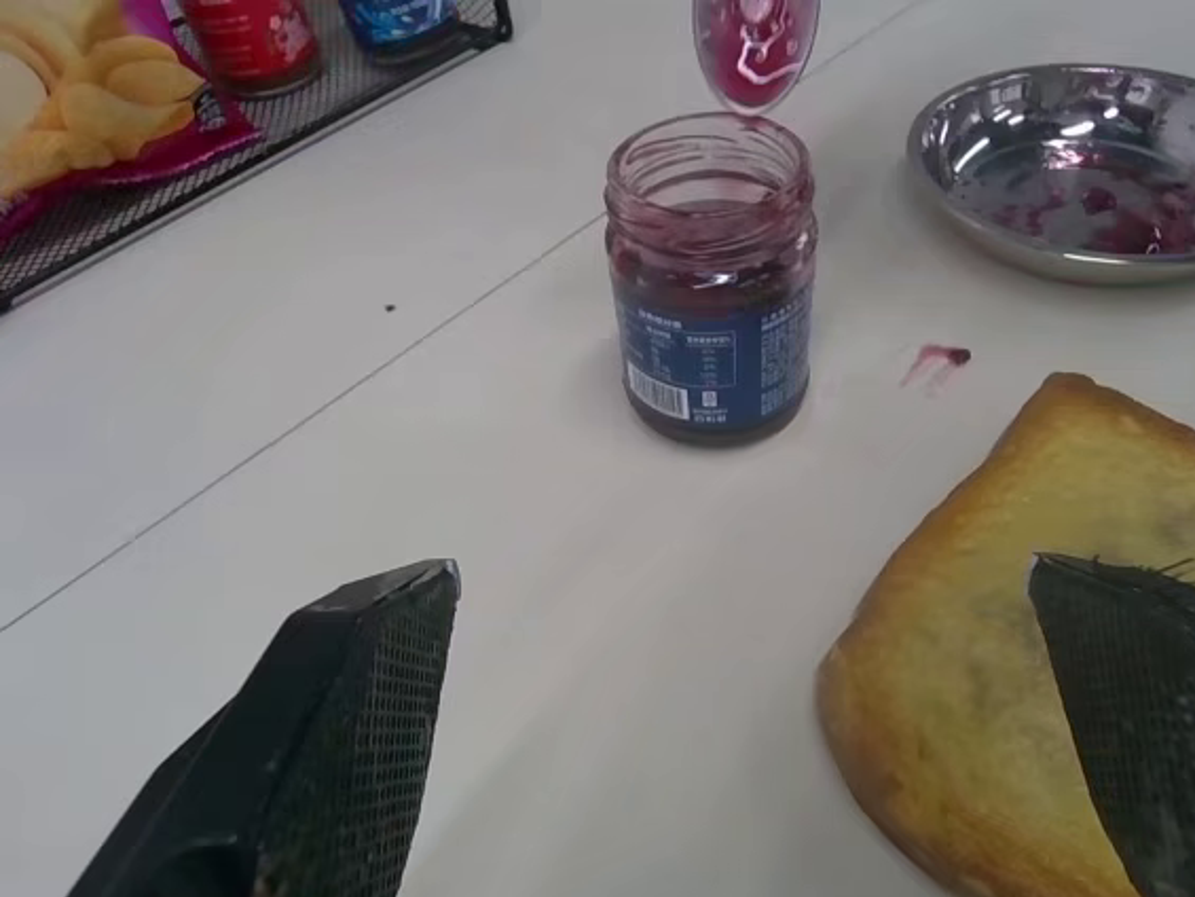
Depth reading at the stained spoon at pixel (x=754, y=43)?
20.9 centimeters
I'm curious how wide the jam at pixel (x=713, y=316) is.
5.4 centimeters
Which one is more in the foreground, the dish at pixel (x=1122, y=168) or the jam at pixel (x=713, y=316)?
the jam
